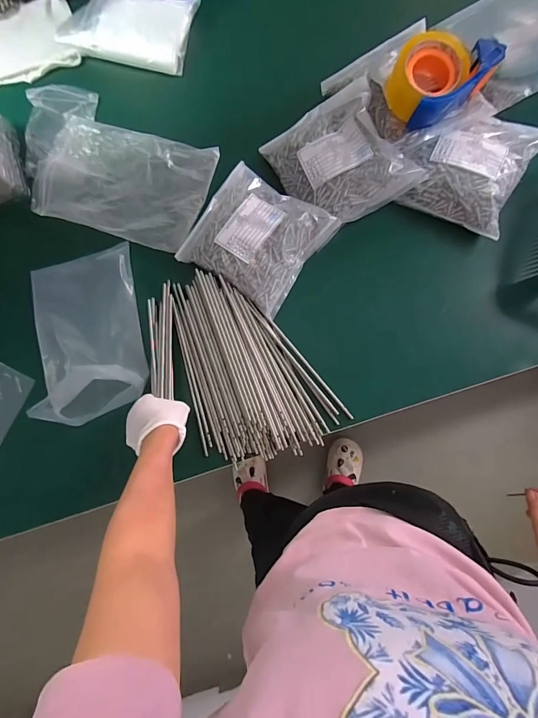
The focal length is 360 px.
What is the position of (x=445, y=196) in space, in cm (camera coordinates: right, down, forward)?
(25.9, -23.7, 52.0)

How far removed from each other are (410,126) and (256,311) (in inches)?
14.15

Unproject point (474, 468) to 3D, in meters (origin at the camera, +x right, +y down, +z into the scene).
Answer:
(0.855, 0.455, 1.479)

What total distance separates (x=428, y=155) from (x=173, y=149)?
0.409 m

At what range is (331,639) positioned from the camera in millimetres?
207

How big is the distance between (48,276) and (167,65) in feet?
1.381

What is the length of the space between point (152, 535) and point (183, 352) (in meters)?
0.305

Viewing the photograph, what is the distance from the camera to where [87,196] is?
619 mm

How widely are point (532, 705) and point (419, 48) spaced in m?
0.672

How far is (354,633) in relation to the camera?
209 mm

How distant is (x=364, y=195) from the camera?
536mm

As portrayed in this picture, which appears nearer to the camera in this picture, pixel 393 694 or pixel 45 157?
pixel 393 694

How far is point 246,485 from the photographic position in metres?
1.121

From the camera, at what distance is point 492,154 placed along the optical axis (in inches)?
20.02

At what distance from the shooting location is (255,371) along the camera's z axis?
543 millimetres

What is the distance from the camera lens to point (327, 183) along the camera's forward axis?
539mm

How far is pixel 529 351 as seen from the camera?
0.520 m

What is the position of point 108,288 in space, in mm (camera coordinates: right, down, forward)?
(-266, -117, 590)

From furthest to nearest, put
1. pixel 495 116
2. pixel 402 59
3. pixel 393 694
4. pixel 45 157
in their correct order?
pixel 45 157
pixel 495 116
pixel 402 59
pixel 393 694

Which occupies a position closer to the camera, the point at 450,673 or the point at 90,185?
the point at 450,673

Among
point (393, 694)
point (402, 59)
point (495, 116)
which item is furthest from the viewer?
point (495, 116)

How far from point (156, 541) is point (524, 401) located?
4.717 feet
